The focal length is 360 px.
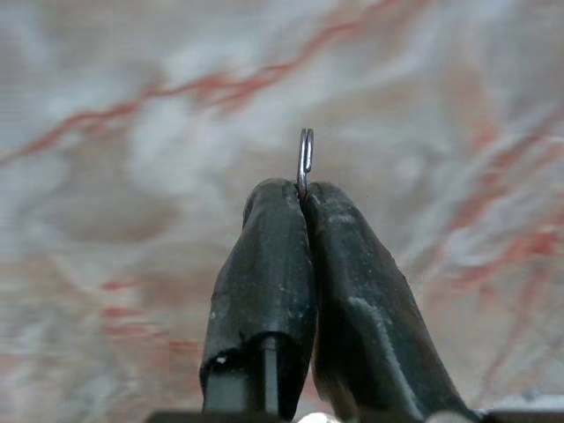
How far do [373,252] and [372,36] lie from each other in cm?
16.0

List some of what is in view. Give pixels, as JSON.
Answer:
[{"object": "key ring", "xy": [305, 158]}]

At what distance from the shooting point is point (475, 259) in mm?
308

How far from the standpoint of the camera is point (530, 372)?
46.8 centimetres

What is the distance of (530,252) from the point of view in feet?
1.079

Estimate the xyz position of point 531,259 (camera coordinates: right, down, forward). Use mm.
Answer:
(240, 47, 335)

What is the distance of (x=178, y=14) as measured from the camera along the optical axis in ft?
0.507

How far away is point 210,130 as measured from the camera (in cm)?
18.4

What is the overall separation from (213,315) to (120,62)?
0.464 feet

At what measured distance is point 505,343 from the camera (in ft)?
1.329

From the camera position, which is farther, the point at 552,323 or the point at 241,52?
the point at 552,323

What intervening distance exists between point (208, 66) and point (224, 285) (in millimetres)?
136

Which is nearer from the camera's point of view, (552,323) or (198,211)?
(198,211)

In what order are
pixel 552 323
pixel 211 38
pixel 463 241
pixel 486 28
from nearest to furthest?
pixel 211 38, pixel 486 28, pixel 463 241, pixel 552 323

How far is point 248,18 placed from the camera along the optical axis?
16.3cm

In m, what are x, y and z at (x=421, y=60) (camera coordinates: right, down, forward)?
(0.081, -0.086, 0.201)

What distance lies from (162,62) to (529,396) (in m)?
0.625

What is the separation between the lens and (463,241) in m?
0.291
